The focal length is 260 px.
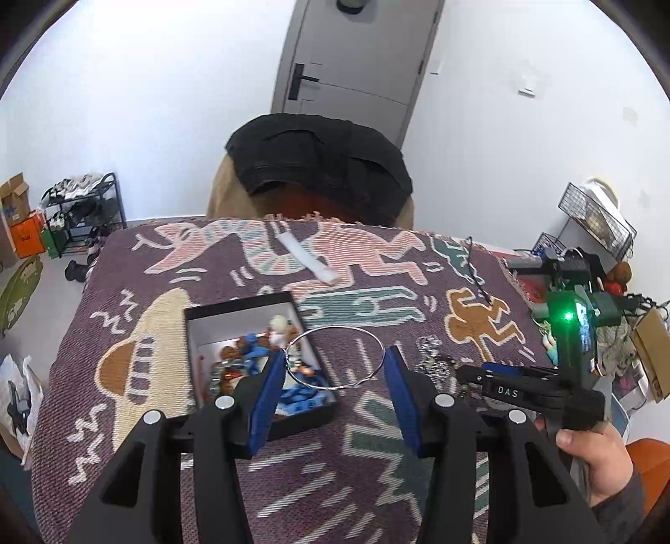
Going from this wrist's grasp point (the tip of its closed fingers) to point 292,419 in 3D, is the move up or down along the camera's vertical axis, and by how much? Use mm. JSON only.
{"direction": "down", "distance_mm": 57}

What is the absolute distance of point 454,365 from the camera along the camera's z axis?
0.283 m

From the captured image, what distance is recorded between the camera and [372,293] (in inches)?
14.03

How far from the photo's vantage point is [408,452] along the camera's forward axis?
20.2cm

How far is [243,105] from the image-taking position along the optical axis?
1.140 meters

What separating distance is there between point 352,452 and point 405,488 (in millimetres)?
64

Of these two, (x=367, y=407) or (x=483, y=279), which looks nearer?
(x=367, y=407)

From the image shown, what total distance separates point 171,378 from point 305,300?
0.184 meters

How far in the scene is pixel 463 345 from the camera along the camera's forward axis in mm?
318

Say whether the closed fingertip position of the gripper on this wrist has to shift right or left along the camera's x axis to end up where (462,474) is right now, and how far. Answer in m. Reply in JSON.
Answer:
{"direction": "right", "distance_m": 0.032}

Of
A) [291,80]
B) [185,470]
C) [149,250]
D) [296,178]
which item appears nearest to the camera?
[185,470]

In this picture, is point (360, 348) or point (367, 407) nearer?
point (367, 407)

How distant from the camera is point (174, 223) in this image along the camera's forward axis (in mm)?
343

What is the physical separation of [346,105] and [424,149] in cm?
55.1

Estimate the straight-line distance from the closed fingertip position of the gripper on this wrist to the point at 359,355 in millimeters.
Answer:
155

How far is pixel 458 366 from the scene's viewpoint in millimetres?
282

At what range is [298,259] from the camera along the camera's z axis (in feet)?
1.213

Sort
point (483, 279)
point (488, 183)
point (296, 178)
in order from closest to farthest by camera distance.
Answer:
point (483, 279) < point (296, 178) < point (488, 183)

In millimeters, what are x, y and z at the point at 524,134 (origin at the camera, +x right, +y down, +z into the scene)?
(773, -621, 699)

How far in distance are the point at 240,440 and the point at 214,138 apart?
5.414 ft

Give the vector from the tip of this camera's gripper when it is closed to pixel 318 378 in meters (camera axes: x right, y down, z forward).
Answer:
(-0.013, 0.037, 0.063)

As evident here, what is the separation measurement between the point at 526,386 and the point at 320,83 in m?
1.626

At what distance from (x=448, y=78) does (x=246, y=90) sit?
115.9 cm

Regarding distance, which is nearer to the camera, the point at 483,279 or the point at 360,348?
the point at 360,348

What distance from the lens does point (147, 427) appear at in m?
0.054

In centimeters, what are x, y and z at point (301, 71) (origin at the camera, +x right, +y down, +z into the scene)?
(-19.3, -121.9, 107.0)

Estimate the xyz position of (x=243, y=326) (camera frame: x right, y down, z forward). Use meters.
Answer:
(-0.088, 0.038, 0.235)
